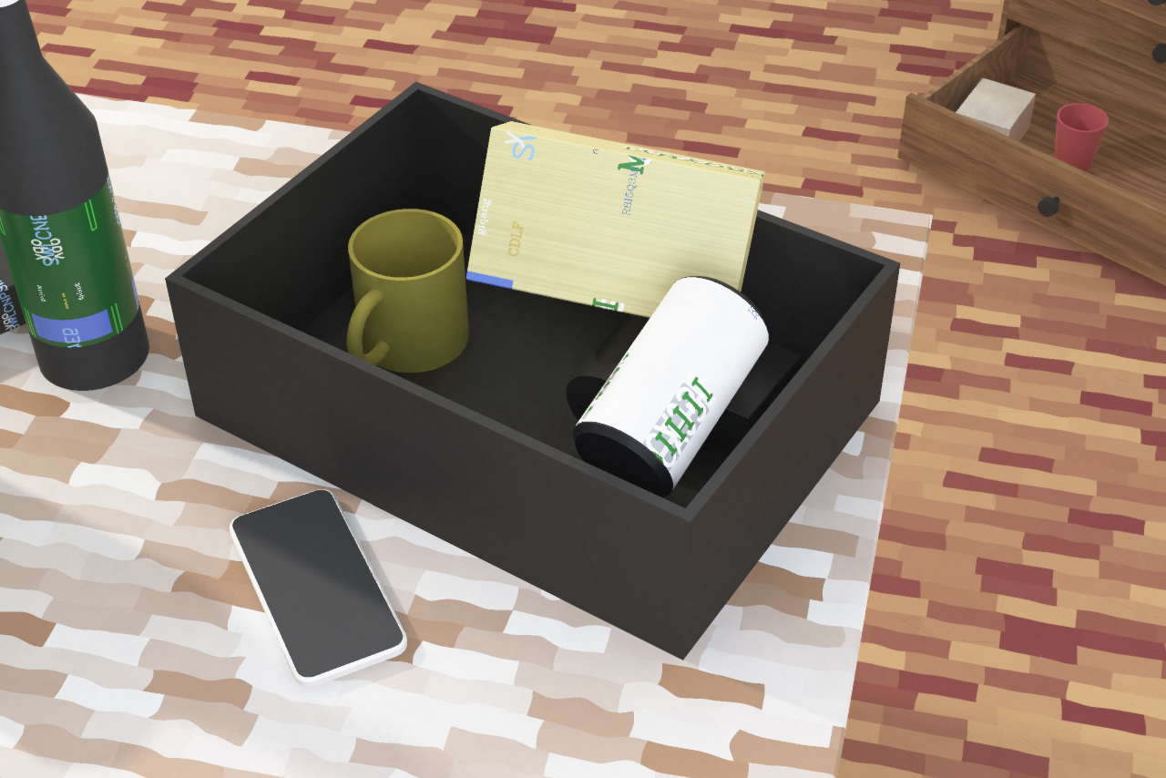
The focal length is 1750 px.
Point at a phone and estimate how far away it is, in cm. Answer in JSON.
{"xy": [317, 588], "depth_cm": 105.6}
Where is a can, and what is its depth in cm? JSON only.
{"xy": [672, 384], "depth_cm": 98.3}
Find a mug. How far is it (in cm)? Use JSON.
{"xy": [408, 306], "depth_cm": 116.1}
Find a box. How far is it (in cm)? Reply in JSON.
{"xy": [607, 219], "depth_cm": 106.7}
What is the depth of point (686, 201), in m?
1.057
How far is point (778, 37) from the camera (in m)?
2.775
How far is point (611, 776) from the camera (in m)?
0.967
